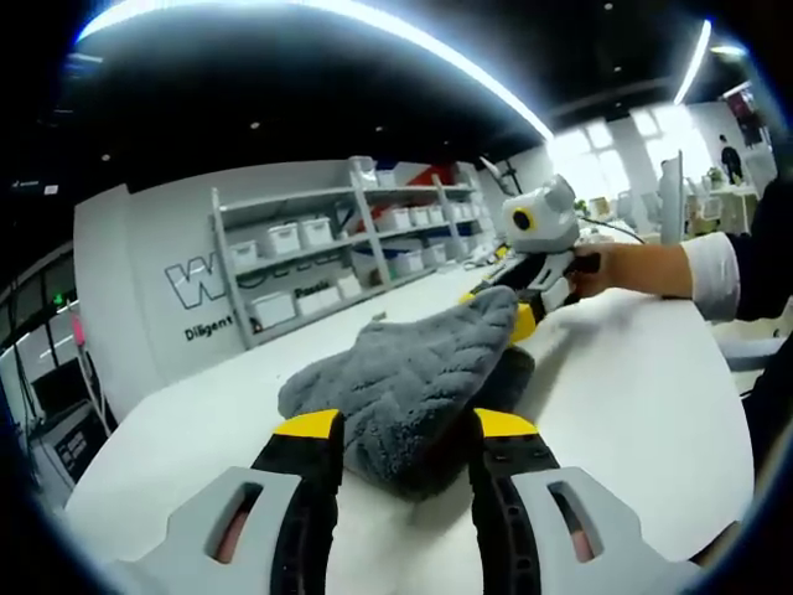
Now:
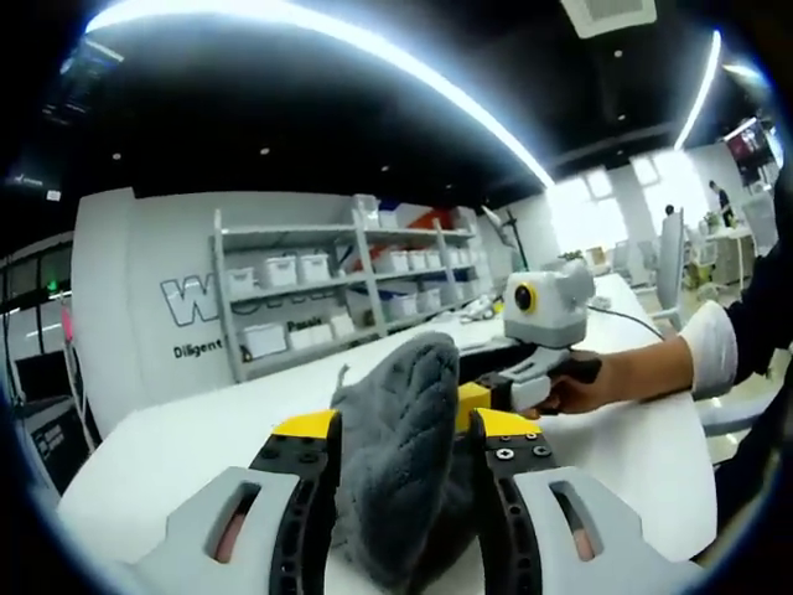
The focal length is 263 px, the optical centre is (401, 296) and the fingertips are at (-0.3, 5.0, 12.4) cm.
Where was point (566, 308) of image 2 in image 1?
[559, 217]
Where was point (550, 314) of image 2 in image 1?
[548, 227]
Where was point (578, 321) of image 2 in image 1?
[571, 225]
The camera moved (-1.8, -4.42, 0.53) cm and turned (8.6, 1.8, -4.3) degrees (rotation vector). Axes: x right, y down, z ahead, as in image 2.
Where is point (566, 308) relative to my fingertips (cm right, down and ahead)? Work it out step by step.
Match in image 1: (559, 217)
Lens distortion: too large to triangulate
Estimated depth ≈ 20.6 cm
Right of the camera ≈ 15.1 cm
Down from the camera ≈ 1.0 cm
Offset = (right, down, depth) − fingertips = (15.1, 1.0, 20.6) − (-0.3, 5.0, 12.4) = (15.4, -4.0, 8.2) cm
Would the fingertips close on that exact spot? no
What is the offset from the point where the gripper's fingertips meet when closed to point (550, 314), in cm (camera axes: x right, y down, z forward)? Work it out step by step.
Match in image 1: (548, 227)
Lens distortion: too large to triangulate
Estimated depth ≈ 20.9 cm
Right of the camera ≈ 13.4 cm
Down from the camera ≈ 1.6 cm
Offset = (right, down, depth) − fingertips = (13.4, 1.6, 20.9) − (-0.3, 5.0, 12.4) = (13.7, -3.4, 8.5) cm
Would the fingertips close on that exact spot? no
